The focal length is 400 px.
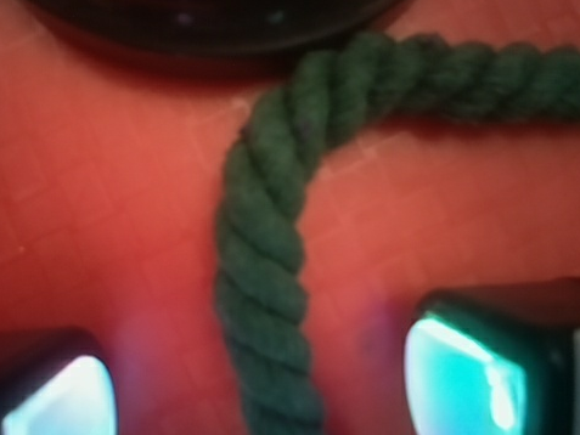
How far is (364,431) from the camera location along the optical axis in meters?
0.067

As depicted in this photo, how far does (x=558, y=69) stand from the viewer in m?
0.063

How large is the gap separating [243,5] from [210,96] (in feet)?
0.055

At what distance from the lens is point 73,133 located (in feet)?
0.205

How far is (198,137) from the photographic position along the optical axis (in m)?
0.065

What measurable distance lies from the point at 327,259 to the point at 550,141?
0.152 ft

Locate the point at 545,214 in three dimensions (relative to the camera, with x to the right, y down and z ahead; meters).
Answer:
(0.046, 0.000, 0.072)

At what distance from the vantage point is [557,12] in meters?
0.073

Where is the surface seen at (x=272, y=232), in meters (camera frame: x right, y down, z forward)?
(-0.002, 0.002, 0.058)

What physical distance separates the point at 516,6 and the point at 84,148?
8.0 centimetres

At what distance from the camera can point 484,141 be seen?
7.0 centimetres

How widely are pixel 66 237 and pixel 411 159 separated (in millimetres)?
58

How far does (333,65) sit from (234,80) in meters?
0.017

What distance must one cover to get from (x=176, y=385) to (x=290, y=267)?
27mm

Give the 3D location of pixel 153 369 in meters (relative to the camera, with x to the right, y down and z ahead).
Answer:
(-0.022, 0.025, 0.064)

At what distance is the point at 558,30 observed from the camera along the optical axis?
0.073m

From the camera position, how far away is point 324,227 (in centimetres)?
6.6

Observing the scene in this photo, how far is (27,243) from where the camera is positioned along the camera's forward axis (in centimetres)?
6.1
